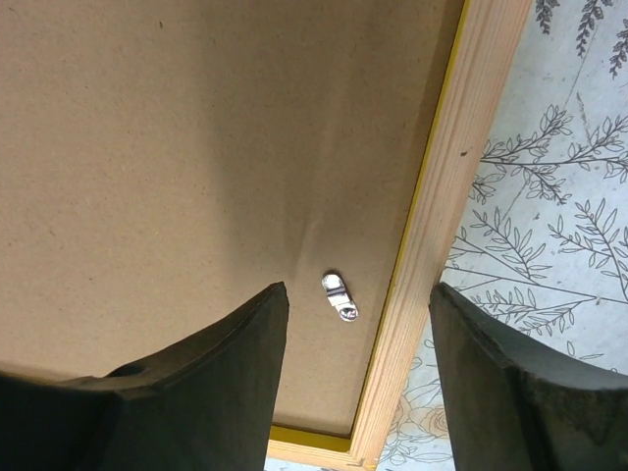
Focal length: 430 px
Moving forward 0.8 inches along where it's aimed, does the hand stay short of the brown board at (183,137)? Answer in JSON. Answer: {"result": true}
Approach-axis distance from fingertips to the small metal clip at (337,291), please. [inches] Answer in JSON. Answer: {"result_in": 0.3}
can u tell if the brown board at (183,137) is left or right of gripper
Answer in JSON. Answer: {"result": "left"}
